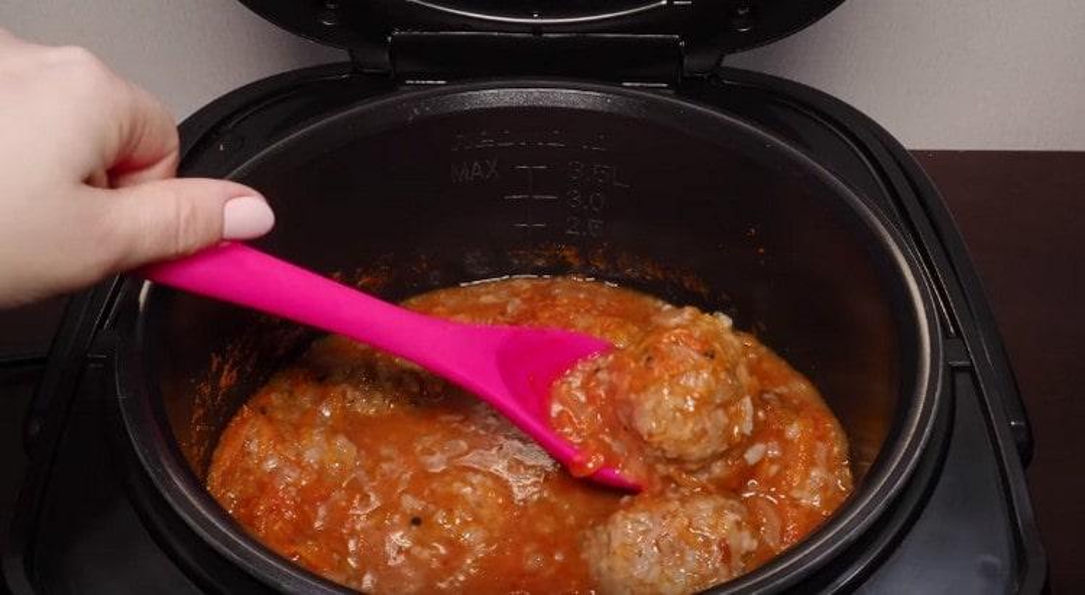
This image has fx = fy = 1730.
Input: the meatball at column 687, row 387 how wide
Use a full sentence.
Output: The estimated width of the meatball at column 687, row 387 is 0.046 metres.
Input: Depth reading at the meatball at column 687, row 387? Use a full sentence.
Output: The meatball at column 687, row 387 sits 0.507 metres from the camera.
